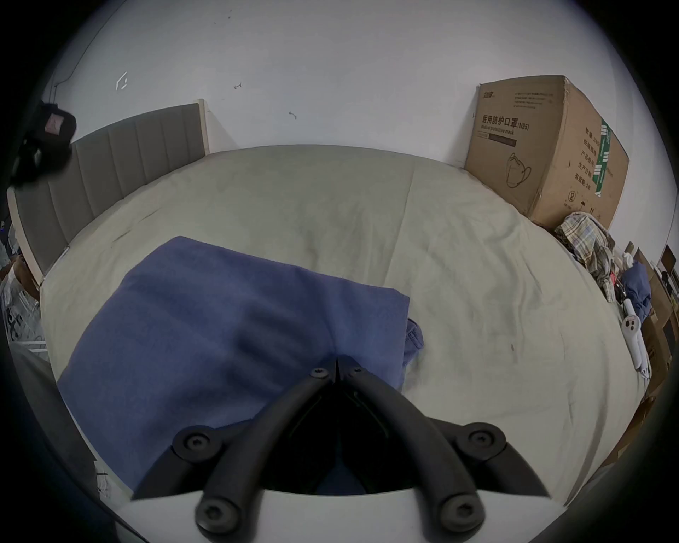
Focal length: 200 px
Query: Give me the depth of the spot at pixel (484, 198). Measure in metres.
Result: 0.448
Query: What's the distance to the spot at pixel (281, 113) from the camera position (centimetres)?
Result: 81.4
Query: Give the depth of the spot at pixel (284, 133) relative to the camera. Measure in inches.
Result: 35.0
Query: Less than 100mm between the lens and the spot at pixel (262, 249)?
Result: Nope
